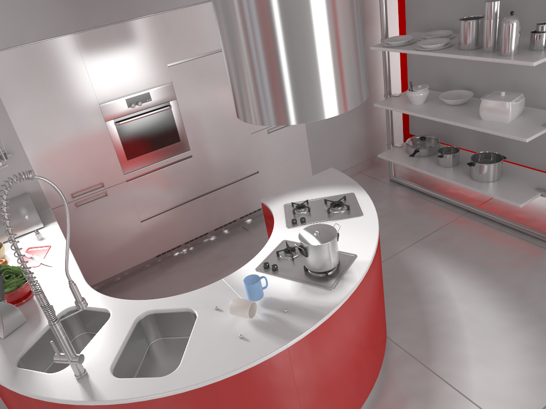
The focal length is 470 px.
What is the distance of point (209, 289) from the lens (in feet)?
7.81

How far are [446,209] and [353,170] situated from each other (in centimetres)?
120

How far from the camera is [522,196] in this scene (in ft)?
11.4

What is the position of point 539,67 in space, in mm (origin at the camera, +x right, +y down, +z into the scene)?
(1966, -1014, 3491)

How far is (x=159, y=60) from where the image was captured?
3.69 m

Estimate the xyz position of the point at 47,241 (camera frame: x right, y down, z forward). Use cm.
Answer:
(-149, 25, 314)

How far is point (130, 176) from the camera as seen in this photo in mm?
3868

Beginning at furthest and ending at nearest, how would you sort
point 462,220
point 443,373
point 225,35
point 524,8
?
point 462,220
point 524,8
point 443,373
point 225,35

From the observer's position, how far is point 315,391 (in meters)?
2.19

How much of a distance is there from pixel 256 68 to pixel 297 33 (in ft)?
0.74

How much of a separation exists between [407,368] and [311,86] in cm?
184

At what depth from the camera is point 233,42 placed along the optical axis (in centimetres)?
196

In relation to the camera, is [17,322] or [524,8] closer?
[17,322]

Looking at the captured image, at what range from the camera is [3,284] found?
8.13 feet

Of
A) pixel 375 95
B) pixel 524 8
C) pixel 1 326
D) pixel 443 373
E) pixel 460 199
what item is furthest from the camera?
pixel 375 95

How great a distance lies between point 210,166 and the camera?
13.9 ft

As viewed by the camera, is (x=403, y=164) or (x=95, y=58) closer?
(x=95, y=58)

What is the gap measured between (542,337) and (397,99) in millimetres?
2322

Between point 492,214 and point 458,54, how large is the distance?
4.61 feet

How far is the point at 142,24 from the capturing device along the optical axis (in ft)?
11.6

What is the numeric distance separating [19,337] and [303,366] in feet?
4.56

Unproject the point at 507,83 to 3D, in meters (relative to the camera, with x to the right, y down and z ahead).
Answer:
(1.87, -0.96, 3.75)
